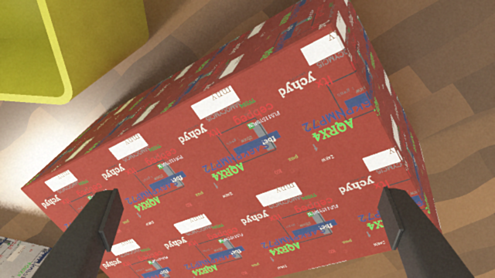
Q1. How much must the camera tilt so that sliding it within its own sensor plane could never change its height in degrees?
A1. 35 degrees

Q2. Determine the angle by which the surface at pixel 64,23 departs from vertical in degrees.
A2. 0 degrees

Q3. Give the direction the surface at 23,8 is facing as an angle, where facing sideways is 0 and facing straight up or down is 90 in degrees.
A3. 90 degrees

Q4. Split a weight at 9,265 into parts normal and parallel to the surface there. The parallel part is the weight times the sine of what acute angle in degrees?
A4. 90 degrees

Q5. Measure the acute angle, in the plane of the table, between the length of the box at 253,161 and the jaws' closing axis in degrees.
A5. 33 degrees

